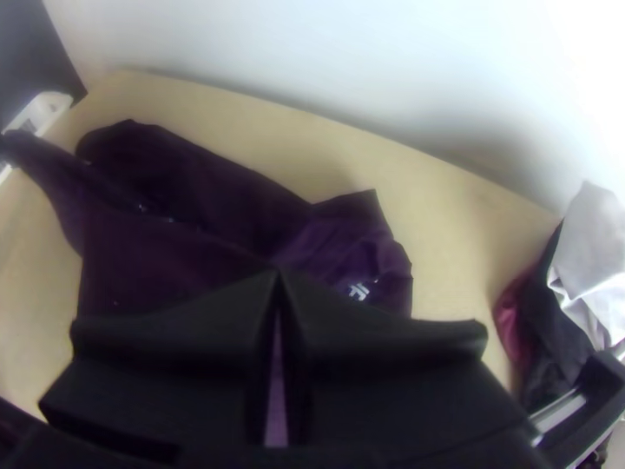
distance from the surface at (x=177, y=128) to the surface at (x=395, y=287)?
42.6 cm

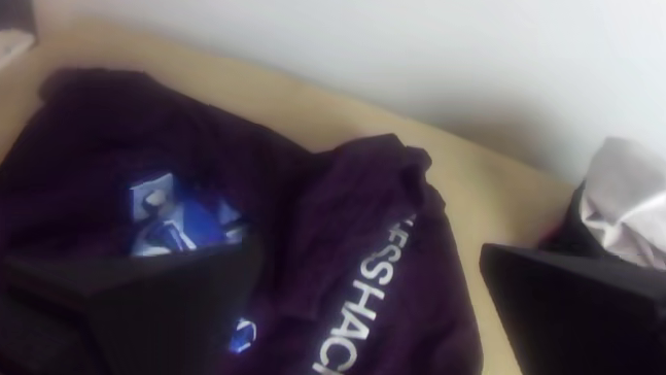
distance from the surface at (x=408, y=131) to the surface at (x=315, y=260)?
26.5 cm

